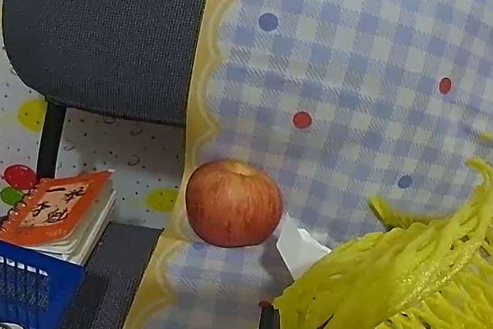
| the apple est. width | 0.080 m |
